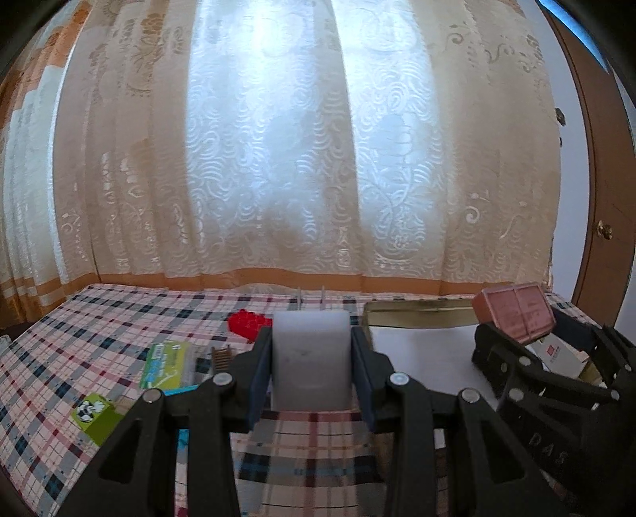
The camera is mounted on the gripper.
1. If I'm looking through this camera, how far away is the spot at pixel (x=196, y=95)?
The depth is 271 mm.
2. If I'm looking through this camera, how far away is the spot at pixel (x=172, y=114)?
The depth is 282 mm.
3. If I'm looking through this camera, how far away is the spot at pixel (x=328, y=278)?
The depth is 403 mm.
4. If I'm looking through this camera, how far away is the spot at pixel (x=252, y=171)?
The depth is 370 mm.
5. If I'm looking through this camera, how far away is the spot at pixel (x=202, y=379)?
The depth is 215 mm.
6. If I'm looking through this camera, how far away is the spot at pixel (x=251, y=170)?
The depth is 369 mm.
